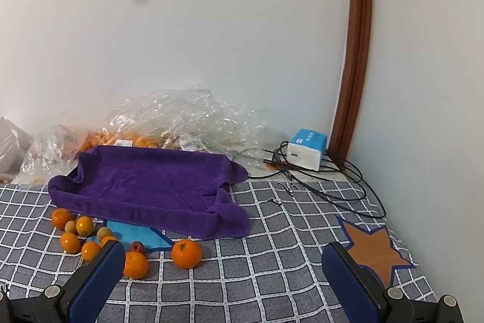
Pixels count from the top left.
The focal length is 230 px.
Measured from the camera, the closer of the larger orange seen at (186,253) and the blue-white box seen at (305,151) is the larger orange.
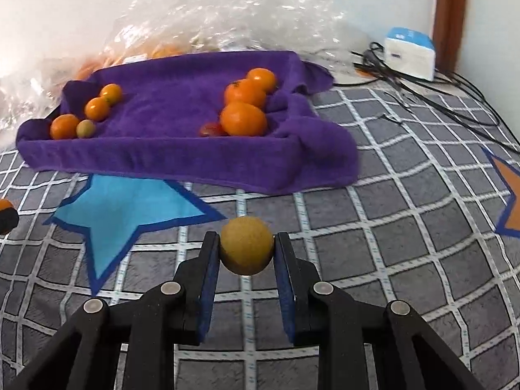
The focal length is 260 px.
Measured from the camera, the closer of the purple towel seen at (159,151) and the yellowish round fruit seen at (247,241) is the yellowish round fruit.
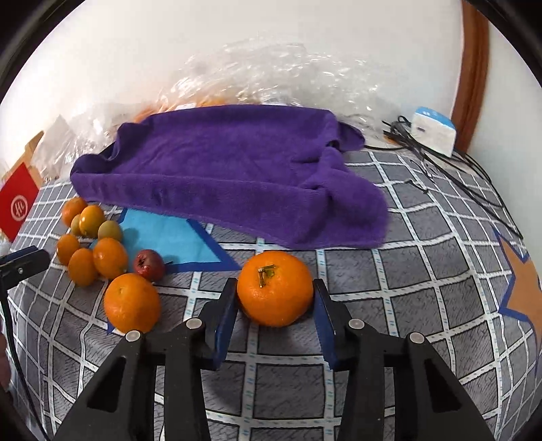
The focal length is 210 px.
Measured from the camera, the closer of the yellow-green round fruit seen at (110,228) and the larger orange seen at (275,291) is the larger orange.
